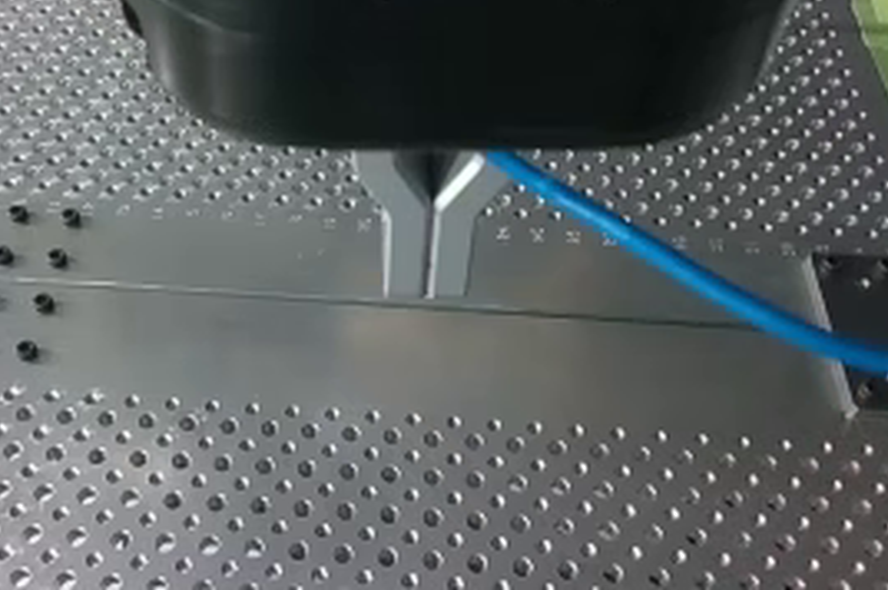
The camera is 43.9 centimetres above the table.
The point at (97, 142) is 0.0 centimetres above the table.
